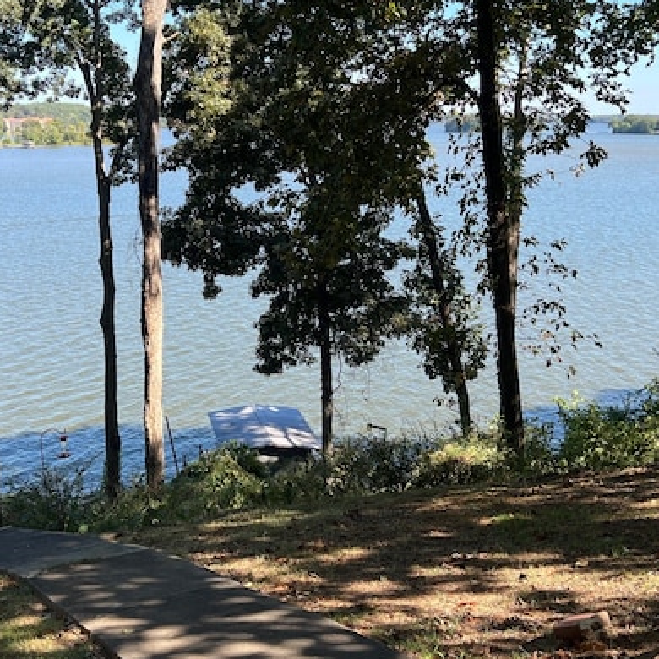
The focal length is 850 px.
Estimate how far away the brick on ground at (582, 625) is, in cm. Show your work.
Opposite edges: (553, 635), (611, 622)
Physical size ≈ 28.5 cm
Apparent size = √((611 − 553)² + (635 − 622)²) = 59 px
Distance = focal length × physical size / apparent size = 850 × 28.5 / 59 = 410.6 cm
